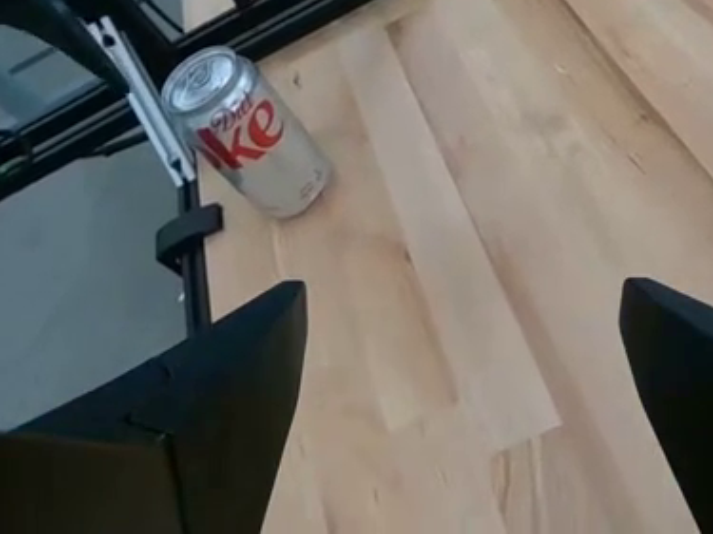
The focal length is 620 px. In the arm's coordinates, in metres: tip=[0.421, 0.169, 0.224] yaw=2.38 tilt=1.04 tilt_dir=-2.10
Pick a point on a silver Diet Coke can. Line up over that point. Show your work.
Silver Diet Coke can: at (238, 124)
Where the gripper would land: (625, 514)
Offset right in the picture ≈ -0.178 m
Offset up in the picture ≈ 0.213 m
Picture right, in the arm's axes = (cos(yaw), sin(yaw)) = (cos(2.38), sin(2.38)) = (-0.724, 0.690)
Picture up, in the arm's axes = (-sin(yaw), cos(yaw)) = (-0.690, -0.724)
Move = offset right * picture right + offset up * picture up = -0.178 * (-0.724, 0.690) + 0.213 * (-0.690, -0.724) = (-0.018, -0.277) m
New position = tip + move = (0.421, 0.169) + (-0.018, -0.277) = (0.403, -0.108) m
Distance to move = sqrt((-0.018)^2 + (-0.277)^2) = 0.278 m
Lined up before the move (within 0.02 m)? 0.278 >= 0.02, so no
